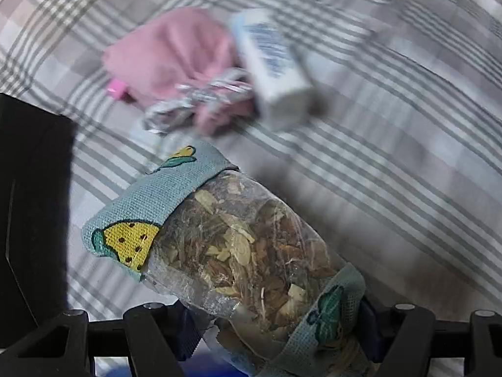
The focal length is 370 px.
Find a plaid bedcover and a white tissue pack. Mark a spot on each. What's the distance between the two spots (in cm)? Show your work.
Plaid bedcover: pixel (401, 45), depth ≈ 27.8 cm
White tissue pack: pixel (273, 70), depth ≈ 20.4 cm
Offset in the image plane ≈ 12.0 cm
Depth offset = 27.8 - 20.4 = 7.4 cm
Distance = √(offset in the image plane² + depth offset²) = √(12.0² + 7.4²) = 14.1 cm
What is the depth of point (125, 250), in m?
0.110
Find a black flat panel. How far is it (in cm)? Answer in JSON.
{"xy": [18, 217], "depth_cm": 18.0}
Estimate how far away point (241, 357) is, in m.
0.113
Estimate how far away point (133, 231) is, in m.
0.110
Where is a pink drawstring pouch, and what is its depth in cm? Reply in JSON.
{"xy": [175, 55], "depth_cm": 21.4}
